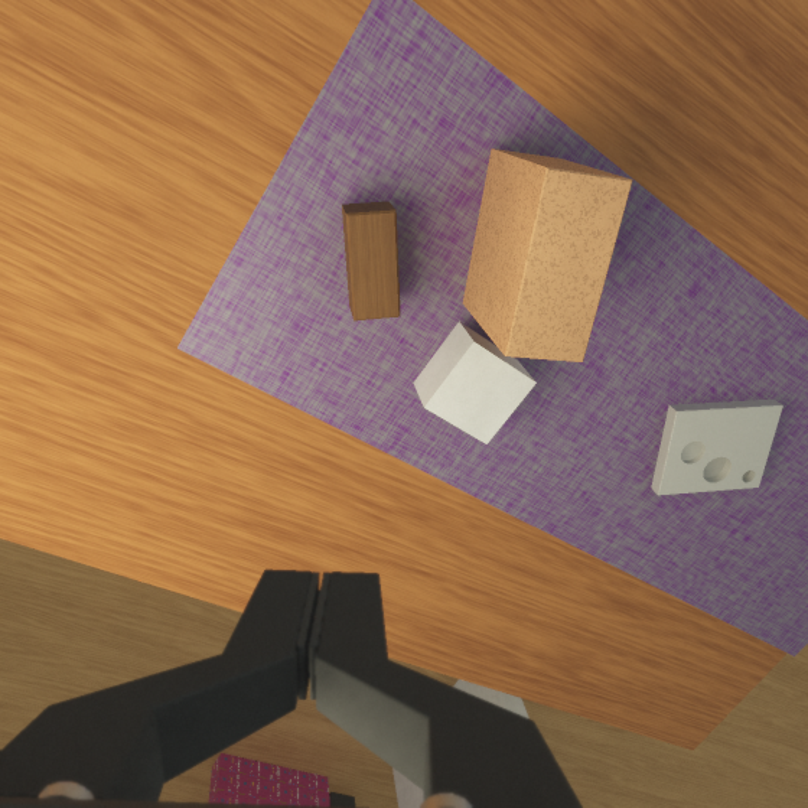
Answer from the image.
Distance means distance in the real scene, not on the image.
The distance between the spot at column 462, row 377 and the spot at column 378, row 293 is 7 centimeters.
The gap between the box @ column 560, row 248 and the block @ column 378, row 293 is 4 centimeters.
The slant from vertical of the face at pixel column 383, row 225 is 90°.
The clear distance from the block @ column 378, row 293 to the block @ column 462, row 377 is 4 centimeters.
